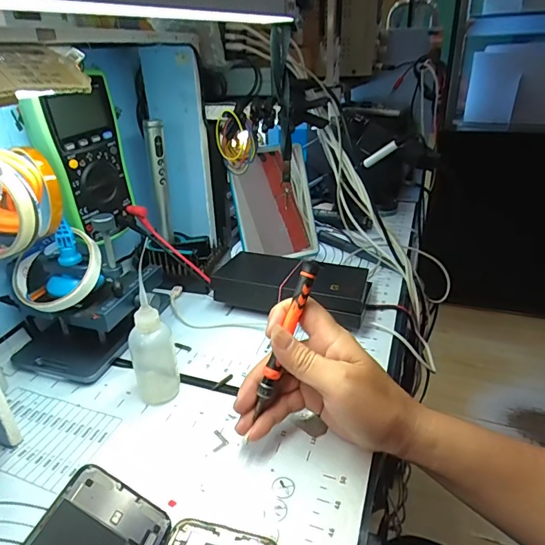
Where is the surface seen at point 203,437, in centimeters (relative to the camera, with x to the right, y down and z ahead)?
(-5.7, 13.7, 35.4)

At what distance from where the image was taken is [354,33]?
2.520ft

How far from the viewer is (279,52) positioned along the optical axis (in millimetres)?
407

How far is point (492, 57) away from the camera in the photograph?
1507 millimetres

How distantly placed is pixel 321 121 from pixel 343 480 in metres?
0.406

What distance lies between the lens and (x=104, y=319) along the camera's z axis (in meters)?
0.399

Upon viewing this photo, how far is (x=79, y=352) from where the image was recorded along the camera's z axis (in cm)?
44.4

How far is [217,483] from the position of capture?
315 millimetres

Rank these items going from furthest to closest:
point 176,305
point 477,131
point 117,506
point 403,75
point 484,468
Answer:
point 477,131
point 403,75
point 176,305
point 484,468
point 117,506

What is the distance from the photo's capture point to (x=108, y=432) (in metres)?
0.359

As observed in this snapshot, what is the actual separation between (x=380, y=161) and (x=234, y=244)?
0.282 m

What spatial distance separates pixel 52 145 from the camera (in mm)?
413

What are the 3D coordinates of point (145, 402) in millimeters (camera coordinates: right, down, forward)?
(-115, 118, 390)

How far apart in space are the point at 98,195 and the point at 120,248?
0.140 m

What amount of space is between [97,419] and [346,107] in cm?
62.9

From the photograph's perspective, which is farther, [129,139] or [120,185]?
[129,139]

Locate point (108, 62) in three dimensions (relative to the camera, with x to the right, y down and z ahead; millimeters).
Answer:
(-207, -265, 541)

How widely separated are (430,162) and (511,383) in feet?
3.406

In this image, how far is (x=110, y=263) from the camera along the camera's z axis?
1.324ft

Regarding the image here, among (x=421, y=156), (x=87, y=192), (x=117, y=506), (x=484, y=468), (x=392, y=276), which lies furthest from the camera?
(x=421, y=156)

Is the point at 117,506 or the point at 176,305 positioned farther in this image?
the point at 176,305

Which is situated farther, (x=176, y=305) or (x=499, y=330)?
(x=499, y=330)

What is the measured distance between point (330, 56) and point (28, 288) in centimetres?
52.7
